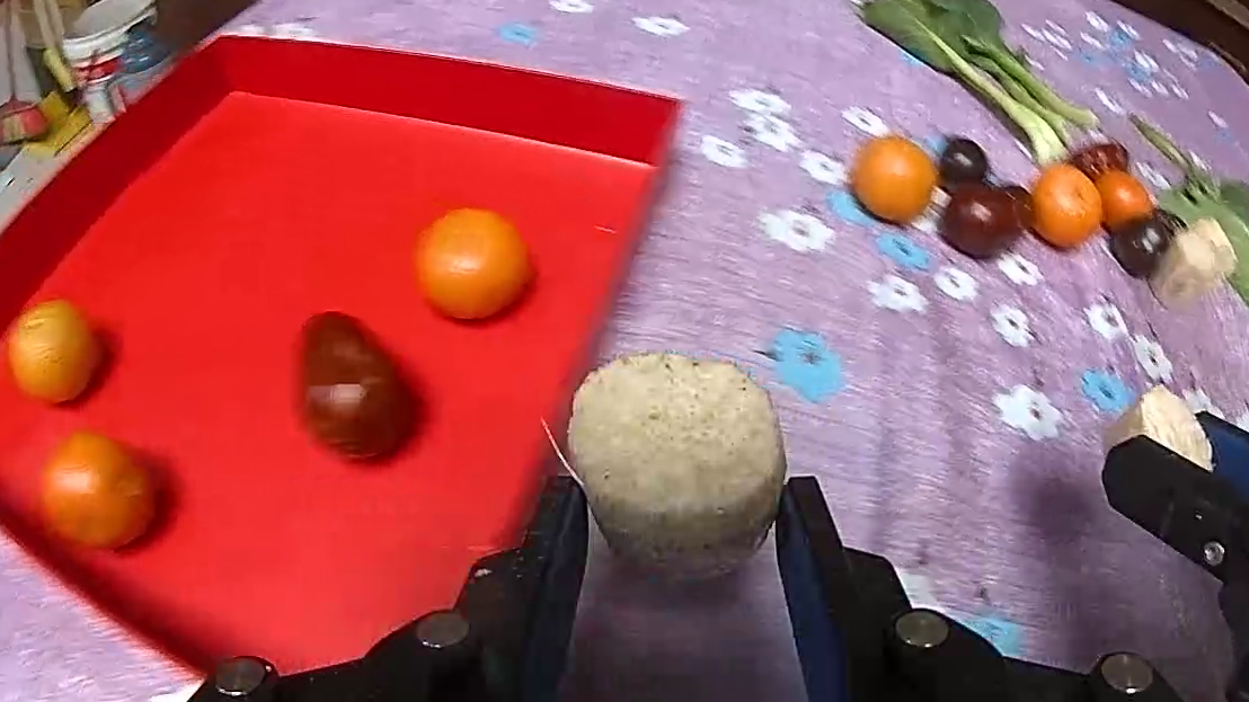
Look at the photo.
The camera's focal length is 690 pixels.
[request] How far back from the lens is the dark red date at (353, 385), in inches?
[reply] Maybe 6.2 in.
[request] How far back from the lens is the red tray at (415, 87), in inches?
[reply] Maybe 10.5 in.
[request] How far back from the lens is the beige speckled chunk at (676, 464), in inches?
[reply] Maybe 4.1 in.
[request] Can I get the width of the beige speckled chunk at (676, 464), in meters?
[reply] About 0.035 m.
